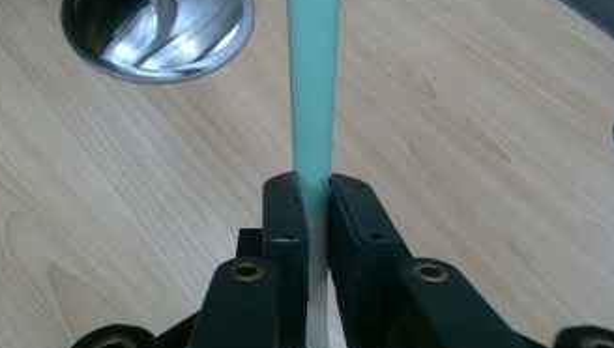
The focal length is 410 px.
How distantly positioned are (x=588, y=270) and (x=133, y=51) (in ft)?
1.14

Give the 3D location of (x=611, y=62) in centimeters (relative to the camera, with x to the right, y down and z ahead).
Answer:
(26.2, -9.6, 37.2)

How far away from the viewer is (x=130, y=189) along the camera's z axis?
0.811ft

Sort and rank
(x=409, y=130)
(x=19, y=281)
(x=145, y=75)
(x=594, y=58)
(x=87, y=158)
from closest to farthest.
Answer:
(x=19, y=281)
(x=87, y=158)
(x=145, y=75)
(x=409, y=130)
(x=594, y=58)

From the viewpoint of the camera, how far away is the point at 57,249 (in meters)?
0.22

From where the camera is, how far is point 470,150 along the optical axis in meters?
0.30

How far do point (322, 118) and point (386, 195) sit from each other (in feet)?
0.63

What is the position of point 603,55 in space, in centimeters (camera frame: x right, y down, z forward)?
(25.9, -10.4, 37.5)

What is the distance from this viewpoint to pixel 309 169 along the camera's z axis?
9.9cm

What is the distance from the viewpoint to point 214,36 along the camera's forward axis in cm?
30.7

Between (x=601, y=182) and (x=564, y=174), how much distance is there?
0.094 feet

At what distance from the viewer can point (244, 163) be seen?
0.27m

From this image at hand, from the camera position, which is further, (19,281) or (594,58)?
(594,58)

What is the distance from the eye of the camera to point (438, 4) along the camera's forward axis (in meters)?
0.37

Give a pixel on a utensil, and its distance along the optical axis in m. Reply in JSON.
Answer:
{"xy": [311, 70], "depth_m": 0.088}

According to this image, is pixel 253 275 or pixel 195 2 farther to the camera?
pixel 195 2

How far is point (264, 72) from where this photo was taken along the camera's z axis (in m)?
0.31

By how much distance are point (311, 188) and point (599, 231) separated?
280 mm
